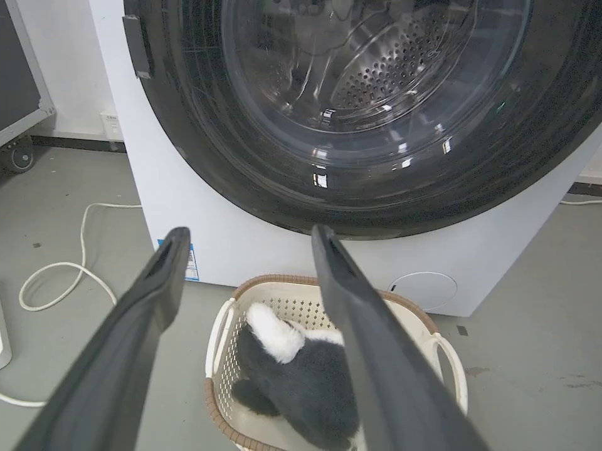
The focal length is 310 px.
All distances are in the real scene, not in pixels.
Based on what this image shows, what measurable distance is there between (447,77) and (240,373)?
494 mm

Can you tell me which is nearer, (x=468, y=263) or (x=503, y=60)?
(x=503, y=60)

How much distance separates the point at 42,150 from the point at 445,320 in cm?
139.7

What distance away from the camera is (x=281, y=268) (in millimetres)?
552

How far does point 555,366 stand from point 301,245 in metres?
0.51

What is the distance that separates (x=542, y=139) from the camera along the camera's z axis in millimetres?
335

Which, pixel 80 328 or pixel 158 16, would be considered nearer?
pixel 158 16

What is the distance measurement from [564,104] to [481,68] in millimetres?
88

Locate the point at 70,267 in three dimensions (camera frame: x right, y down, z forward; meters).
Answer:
(-0.524, 0.099, 0.629)

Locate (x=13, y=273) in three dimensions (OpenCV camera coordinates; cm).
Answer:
(-65.2, 11.1, 60.1)

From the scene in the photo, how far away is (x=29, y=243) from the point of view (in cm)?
67.3

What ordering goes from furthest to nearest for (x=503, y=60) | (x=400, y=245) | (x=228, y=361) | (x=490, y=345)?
1. (x=490, y=345)
2. (x=400, y=245)
3. (x=228, y=361)
4. (x=503, y=60)

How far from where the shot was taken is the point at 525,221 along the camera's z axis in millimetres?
457

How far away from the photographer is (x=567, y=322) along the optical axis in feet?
2.19

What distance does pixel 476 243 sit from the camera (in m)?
0.49

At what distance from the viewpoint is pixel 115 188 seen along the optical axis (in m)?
0.86

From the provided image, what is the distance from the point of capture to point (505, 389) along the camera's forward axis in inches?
21.66

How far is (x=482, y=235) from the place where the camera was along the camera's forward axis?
1.567ft

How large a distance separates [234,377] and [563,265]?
0.81 meters

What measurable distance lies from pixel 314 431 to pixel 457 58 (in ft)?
1.57

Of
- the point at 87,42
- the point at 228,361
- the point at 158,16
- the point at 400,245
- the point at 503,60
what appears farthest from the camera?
the point at 87,42

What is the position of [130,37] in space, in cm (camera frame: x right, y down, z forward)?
(-17.4, -19.4, 28.5)

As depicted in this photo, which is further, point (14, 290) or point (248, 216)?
point (14, 290)
